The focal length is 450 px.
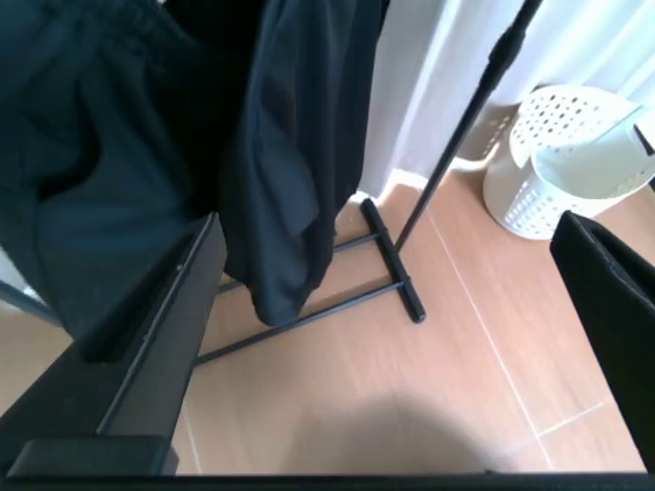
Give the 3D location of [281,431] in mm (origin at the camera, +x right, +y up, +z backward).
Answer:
(-110, -460, -1109)

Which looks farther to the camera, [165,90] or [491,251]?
[491,251]

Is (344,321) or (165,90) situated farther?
(344,321)

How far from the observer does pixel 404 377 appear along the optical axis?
1.18m

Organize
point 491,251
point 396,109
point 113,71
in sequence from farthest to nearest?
point 491,251 → point 396,109 → point 113,71

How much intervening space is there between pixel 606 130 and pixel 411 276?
724 millimetres

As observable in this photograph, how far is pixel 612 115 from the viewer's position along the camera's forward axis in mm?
1229

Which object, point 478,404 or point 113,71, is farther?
point 478,404

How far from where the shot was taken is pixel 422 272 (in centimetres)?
129.9

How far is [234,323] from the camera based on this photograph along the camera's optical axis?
1.21 m

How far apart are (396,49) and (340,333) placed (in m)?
0.73

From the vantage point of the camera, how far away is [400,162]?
1.34 metres

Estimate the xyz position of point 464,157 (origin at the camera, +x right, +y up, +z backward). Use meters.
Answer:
(0.439, 0.281, -1.392)

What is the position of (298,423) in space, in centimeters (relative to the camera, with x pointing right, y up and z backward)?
(-7.1, -44.4, -111.8)

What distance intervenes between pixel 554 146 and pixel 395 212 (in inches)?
22.47

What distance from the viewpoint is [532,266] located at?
1.32 metres

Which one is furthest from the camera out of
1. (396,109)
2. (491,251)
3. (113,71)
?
(491,251)

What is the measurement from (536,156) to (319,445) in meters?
1.13

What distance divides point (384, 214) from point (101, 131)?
44.13 inches

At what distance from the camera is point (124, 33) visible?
0.28 m

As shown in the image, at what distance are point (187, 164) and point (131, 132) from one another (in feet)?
0.19

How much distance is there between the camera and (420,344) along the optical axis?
3.972 ft

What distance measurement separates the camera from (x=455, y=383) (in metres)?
1.17
